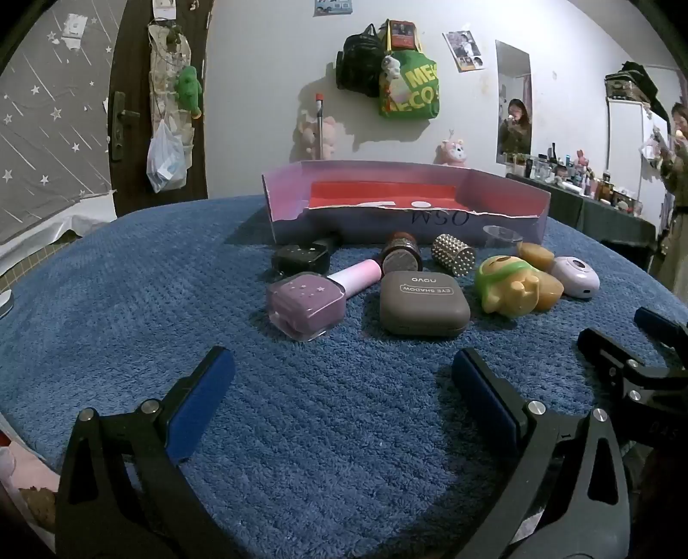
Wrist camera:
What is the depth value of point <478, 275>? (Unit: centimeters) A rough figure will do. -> 15 centimeters
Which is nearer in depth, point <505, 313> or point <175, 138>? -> point <505, 313>
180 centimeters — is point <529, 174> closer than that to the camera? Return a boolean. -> true
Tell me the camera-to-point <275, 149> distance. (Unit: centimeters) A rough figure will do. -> 131 centimeters
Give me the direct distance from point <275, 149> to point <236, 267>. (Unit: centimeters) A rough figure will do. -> 132 centimeters
